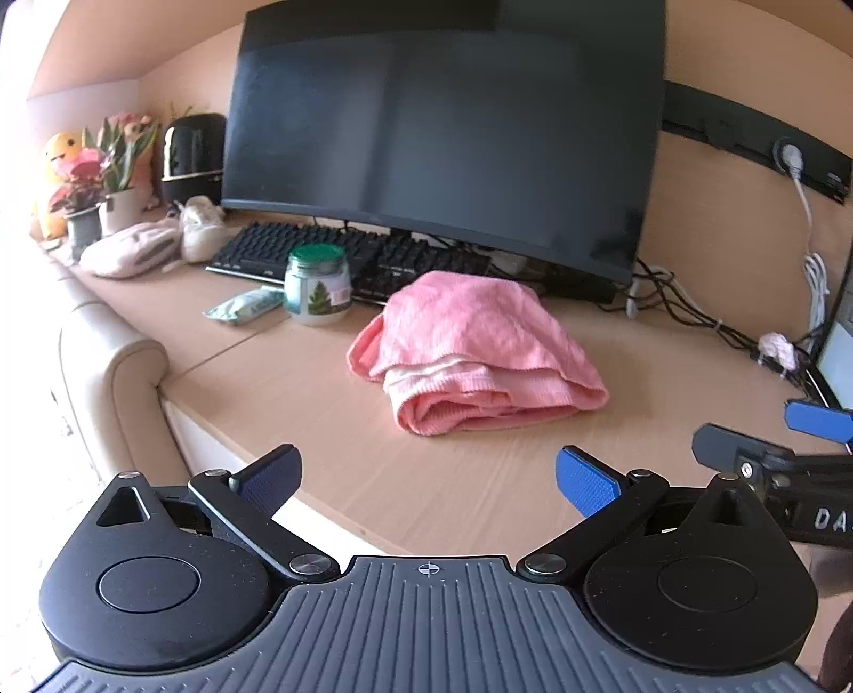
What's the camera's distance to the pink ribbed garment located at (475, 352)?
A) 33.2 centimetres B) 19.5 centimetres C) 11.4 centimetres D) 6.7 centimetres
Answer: A
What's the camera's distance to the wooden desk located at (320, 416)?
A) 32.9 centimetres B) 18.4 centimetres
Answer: A
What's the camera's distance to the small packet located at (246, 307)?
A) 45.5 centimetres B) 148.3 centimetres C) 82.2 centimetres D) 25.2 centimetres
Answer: A
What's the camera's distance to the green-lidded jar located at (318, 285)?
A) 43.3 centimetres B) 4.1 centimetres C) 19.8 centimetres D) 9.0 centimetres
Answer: A
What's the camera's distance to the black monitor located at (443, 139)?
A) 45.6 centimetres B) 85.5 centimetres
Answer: A
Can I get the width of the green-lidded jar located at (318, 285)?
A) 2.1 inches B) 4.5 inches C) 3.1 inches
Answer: C
